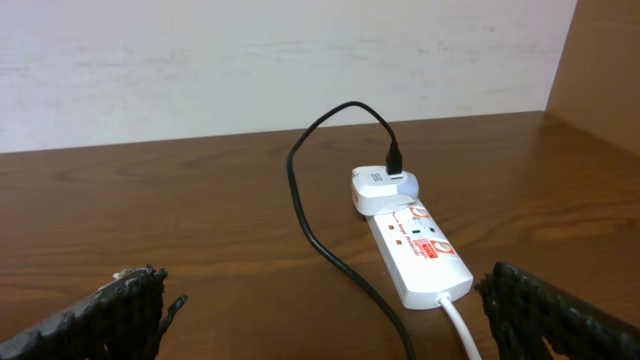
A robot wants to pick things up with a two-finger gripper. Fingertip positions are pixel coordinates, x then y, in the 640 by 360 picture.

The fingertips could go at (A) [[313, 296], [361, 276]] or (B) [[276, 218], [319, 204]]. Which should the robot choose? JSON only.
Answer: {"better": "B", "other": "misses"}

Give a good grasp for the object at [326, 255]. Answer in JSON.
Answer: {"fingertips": [[289, 217], [311, 213]]}

